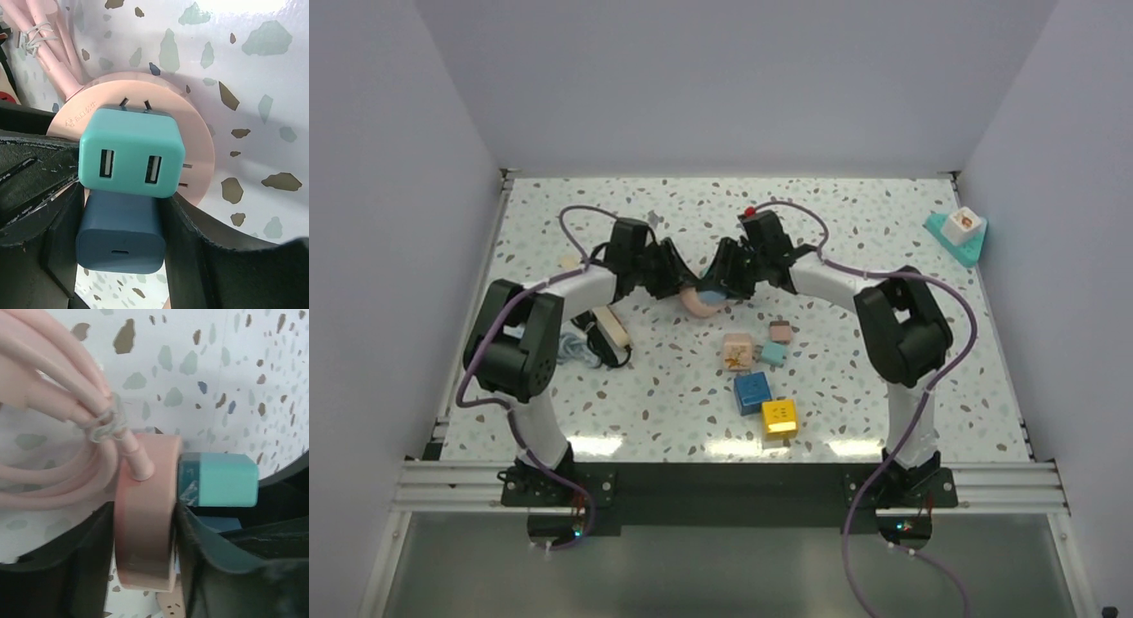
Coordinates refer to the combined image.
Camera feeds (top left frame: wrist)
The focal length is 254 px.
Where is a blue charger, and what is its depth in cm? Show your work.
Position in the image: (120, 232)
Opposite edges: (79, 228), (163, 237)
Apparent span = √((163 − 79)² + (237 − 228)²) = 84 px
True span ≈ 3.7 cm
Distance from the camera = focal length × true span / apparent span = 254 × 3.7 / 84 = 11.2 cm
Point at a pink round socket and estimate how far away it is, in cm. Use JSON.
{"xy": [196, 148], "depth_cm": 14.2}
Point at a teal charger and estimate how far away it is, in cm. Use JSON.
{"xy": [131, 151], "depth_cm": 10.1}
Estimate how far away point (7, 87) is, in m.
0.30
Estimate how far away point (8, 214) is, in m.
0.14
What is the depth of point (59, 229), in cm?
8.7
